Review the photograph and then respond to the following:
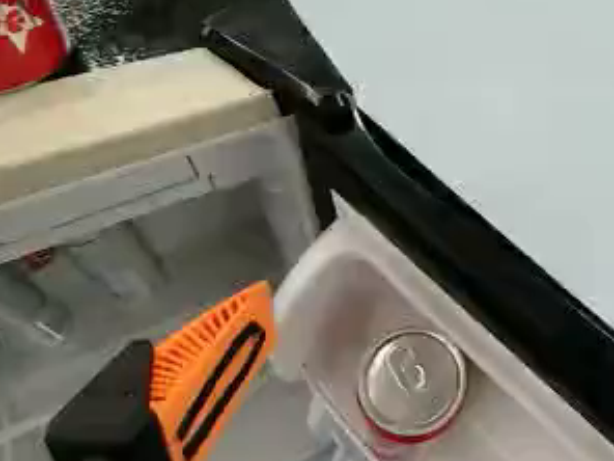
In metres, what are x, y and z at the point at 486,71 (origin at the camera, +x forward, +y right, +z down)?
(1.429, 0.537, -0.492)

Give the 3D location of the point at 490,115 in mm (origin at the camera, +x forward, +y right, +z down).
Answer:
(1321, 507, -327)

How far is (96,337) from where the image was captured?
67.6 centimetres

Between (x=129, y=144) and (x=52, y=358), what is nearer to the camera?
(x=129, y=144)

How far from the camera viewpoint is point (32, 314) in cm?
60.9

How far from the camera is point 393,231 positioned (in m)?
0.24

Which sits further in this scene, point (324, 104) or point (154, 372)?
point (324, 104)

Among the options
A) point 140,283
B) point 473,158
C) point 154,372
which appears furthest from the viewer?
point 473,158

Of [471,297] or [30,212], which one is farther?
[30,212]

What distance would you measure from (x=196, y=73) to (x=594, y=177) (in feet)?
3.88

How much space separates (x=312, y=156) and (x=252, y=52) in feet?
0.20

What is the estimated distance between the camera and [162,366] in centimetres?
15.2

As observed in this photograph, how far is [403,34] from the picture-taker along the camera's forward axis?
5.147 feet

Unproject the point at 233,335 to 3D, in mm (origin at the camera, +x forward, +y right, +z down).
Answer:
(170, -20, 32)

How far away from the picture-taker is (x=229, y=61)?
0.934 ft

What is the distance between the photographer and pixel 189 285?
2.263ft

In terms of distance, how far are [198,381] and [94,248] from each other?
45.0cm

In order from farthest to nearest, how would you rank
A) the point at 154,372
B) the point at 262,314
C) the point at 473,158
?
the point at 473,158 > the point at 262,314 > the point at 154,372

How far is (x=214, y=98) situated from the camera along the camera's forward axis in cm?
26.9

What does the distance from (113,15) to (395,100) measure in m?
1.17

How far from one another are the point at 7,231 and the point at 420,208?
0.648ft

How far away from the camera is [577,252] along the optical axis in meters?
1.03

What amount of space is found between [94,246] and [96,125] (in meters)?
0.32
